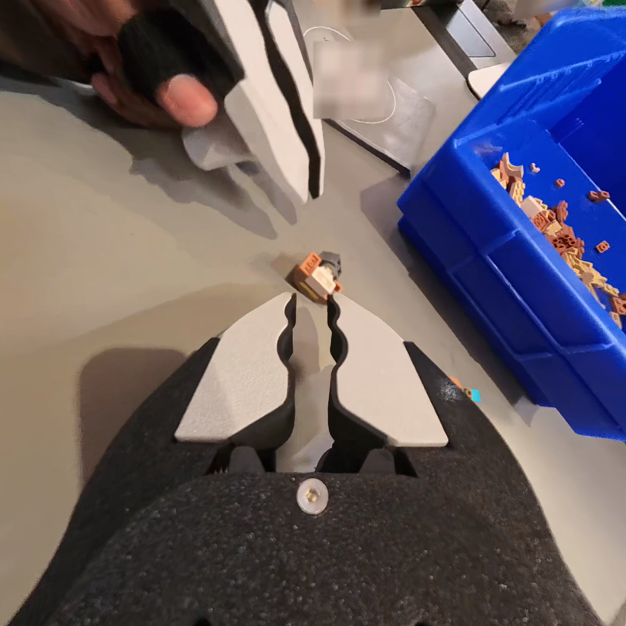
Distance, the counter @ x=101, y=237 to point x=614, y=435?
Approx. 32.4 centimeters.
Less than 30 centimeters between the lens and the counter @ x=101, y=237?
Yes.
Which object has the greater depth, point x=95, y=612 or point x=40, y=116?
Point x=40, y=116.
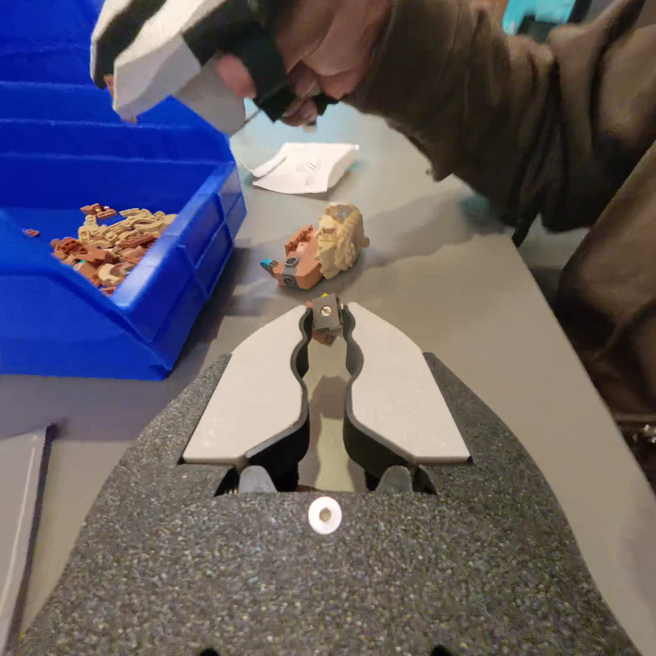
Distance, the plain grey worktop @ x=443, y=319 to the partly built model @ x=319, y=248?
Approx. 12.7 centimeters.
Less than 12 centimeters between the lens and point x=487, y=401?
No.
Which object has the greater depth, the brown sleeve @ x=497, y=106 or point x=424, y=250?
Point x=424, y=250.
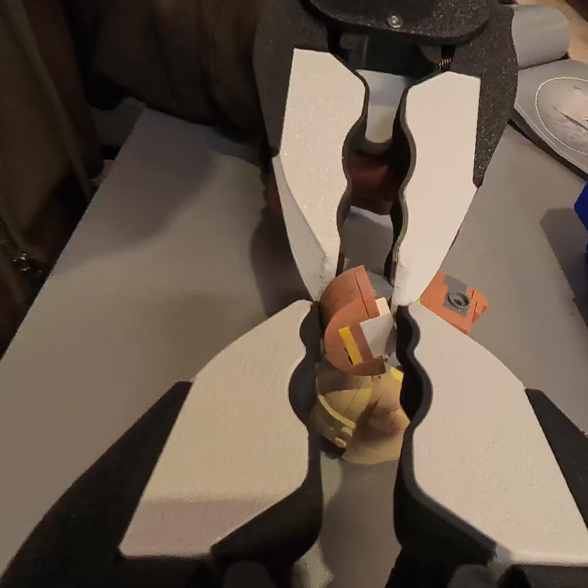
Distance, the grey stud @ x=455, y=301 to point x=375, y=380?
Approx. 8.3 centimeters.
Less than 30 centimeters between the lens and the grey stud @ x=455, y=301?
Yes.
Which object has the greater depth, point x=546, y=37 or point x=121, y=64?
Point x=546, y=37.
